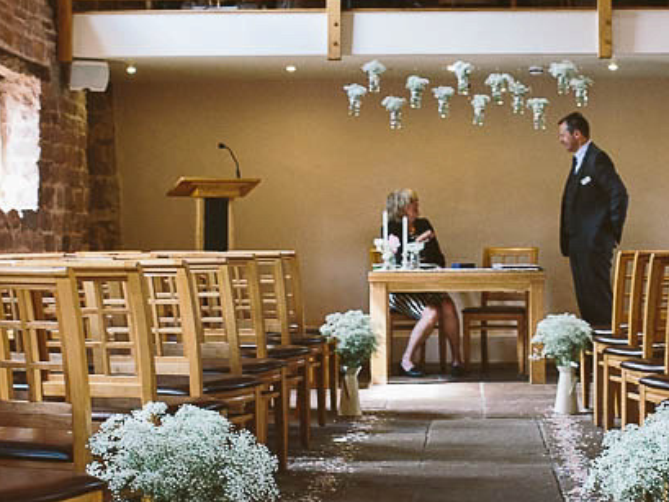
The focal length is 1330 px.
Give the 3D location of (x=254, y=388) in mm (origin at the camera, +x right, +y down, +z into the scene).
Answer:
(-292, 507, 5005)

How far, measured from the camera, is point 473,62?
9985mm

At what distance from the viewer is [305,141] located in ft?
38.4

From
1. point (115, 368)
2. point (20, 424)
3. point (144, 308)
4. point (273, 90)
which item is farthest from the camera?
point (273, 90)

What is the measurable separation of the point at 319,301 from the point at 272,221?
32.1 inches

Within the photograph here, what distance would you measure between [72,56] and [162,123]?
2.01 m

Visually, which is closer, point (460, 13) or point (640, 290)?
point (640, 290)

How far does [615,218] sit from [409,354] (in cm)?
189

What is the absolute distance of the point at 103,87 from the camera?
10082 millimetres

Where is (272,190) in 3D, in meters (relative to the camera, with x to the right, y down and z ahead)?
(-0.54, -0.53, 11.74)

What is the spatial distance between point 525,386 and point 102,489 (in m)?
6.40

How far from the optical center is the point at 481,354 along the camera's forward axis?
10.5m

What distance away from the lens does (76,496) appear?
277 centimetres

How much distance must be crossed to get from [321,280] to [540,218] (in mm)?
1997

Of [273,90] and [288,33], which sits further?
[273,90]

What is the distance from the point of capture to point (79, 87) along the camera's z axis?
1002 cm

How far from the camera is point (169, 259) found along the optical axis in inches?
210

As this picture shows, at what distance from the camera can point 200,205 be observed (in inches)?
378

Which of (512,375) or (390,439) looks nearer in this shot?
(390,439)

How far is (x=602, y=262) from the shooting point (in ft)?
28.8

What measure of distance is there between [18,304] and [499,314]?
6626 mm

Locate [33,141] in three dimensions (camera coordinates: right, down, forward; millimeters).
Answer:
(-2104, -776, 9596)

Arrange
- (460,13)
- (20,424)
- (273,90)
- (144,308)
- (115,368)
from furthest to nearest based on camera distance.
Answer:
1. (273,90)
2. (460,13)
3. (115,368)
4. (144,308)
5. (20,424)
